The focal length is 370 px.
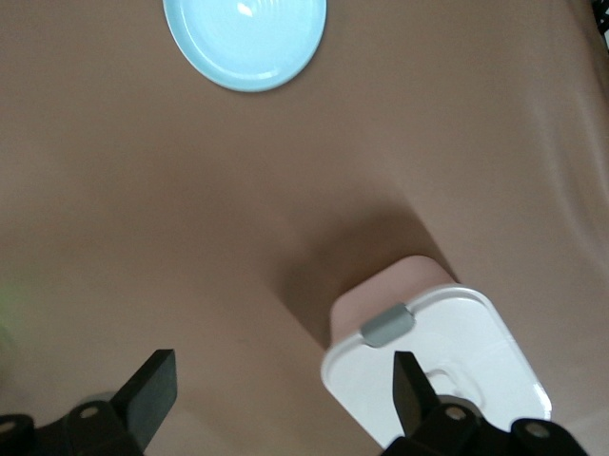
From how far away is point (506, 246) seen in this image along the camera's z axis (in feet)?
1.923

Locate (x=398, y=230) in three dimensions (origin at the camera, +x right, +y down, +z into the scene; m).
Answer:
(0.139, -0.003, 0.566)

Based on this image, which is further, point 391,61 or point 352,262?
point 352,262

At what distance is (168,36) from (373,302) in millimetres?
433

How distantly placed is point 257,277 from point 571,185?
498mm

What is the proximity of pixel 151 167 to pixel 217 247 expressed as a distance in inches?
5.83

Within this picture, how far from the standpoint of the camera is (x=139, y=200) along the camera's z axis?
1.733ft

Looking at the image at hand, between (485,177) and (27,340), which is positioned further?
(27,340)

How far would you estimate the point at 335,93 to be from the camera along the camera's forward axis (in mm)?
481

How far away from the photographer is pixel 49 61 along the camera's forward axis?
0.450m

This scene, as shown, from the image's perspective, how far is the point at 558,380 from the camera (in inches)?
28.12

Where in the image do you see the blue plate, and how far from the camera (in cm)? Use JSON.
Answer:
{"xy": [245, 38], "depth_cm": 44.4}

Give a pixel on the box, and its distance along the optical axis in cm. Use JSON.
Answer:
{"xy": [476, 332], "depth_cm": 46.0}

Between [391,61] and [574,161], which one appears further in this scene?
[574,161]

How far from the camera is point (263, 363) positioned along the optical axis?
26.15 inches

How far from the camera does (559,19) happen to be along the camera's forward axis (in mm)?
455

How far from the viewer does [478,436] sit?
3.86 inches

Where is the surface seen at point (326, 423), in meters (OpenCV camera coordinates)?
(0.039, 0.384, 0.736)

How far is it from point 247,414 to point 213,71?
2.017 ft
